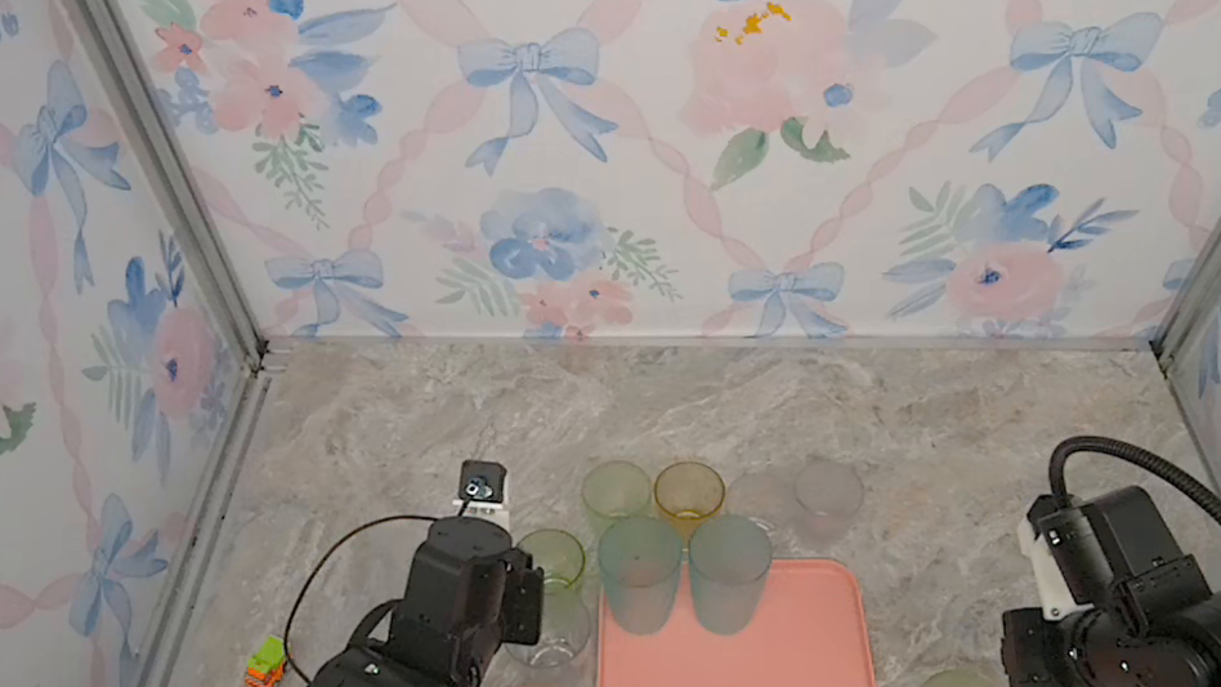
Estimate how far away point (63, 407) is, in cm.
88.6
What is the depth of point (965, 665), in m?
0.968
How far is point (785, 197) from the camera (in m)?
1.118
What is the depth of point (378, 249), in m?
1.180
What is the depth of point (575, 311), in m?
1.252
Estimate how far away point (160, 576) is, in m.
1.074
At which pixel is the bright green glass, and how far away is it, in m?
(560, 551), 0.965 m
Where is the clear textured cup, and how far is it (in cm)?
(832, 489), 100.9 cm
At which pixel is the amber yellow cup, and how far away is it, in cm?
(692, 482), 102.7 cm
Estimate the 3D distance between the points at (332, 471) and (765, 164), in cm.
60.9
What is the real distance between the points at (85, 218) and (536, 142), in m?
0.457
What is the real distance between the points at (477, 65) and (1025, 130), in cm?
59.9
